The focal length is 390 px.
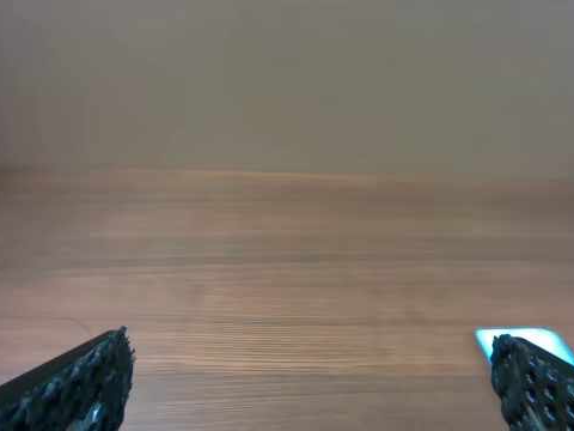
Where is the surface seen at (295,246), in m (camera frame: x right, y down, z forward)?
(0.011, 0.035, 0.446)

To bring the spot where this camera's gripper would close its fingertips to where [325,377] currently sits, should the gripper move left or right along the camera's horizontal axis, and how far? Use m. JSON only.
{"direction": "right", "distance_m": 0.023}

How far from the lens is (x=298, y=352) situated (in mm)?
313

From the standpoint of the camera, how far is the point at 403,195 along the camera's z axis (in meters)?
0.561

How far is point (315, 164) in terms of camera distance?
623 millimetres

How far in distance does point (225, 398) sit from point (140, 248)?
0.223 meters

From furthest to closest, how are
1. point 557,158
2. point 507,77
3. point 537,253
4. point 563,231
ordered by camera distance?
point 557,158
point 507,77
point 563,231
point 537,253

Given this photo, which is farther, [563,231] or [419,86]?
[419,86]

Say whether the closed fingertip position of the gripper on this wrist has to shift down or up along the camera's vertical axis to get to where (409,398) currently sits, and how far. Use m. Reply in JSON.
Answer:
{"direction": "down", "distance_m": 0.100}

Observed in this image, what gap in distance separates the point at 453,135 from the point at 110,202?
51.2 centimetres

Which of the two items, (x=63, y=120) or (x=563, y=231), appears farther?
(x=63, y=120)

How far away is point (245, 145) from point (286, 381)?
0.402 meters

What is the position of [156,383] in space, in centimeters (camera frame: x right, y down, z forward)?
(-9.5, 12.3, 29.1)

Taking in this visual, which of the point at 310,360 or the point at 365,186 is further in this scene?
the point at 365,186

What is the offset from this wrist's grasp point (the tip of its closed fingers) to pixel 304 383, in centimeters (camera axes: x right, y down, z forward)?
(0.6, 9.2, 19.4)

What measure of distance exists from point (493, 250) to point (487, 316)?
0.397 feet

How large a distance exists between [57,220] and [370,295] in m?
0.388

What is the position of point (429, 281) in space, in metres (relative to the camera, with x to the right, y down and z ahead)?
(0.148, 0.069, 0.388)

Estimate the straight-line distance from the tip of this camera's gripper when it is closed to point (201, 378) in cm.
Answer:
22.9

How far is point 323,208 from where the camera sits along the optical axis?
523 millimetres

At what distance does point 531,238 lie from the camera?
0.458 meters

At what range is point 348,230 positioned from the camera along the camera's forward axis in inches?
18.78

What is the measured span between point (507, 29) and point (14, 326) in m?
0.661

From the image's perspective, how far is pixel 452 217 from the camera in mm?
505

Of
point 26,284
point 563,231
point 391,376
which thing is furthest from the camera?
point 563,231

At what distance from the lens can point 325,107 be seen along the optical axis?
57.6 centimetres

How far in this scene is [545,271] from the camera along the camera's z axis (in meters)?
0.403
